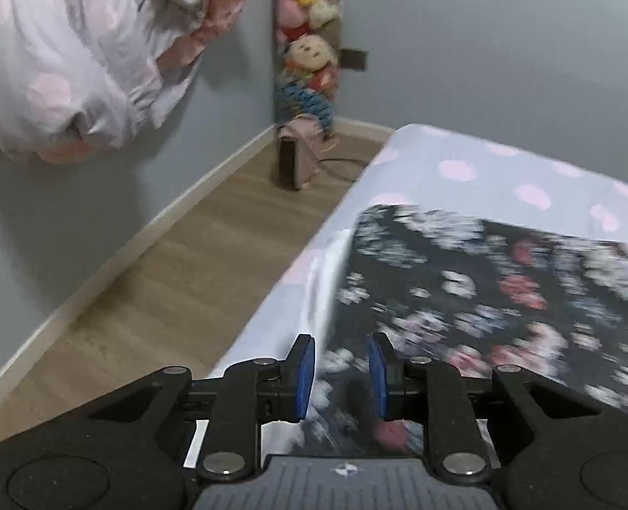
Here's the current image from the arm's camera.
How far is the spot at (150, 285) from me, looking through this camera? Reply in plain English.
Looks like 114.8 centimetres.
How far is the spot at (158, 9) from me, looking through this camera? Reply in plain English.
Looks like 85.3 centimetres.
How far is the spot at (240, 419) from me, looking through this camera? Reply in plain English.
Looks like 7.8 centimetres.
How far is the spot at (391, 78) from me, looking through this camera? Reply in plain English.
Looks like 156.9 centimetres.
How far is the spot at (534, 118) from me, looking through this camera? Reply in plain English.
Looks like 136.6 centimetres.
